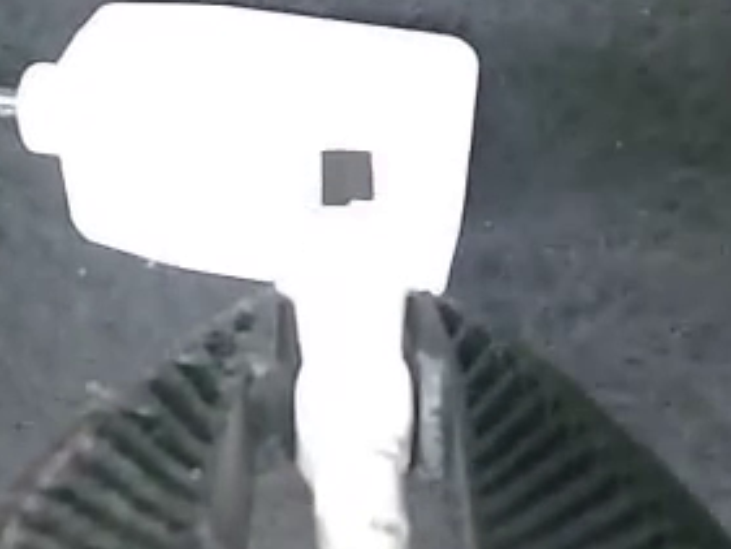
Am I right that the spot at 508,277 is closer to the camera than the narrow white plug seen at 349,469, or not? No.
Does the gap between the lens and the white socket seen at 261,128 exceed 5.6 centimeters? Yes.
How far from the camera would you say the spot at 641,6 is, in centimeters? 13.7 centimeters.
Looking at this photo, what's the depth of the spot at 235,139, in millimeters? 140 millimeters.
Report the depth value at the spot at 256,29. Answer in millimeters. 143 millimeters.
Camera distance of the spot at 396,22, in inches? 5.6 inches.
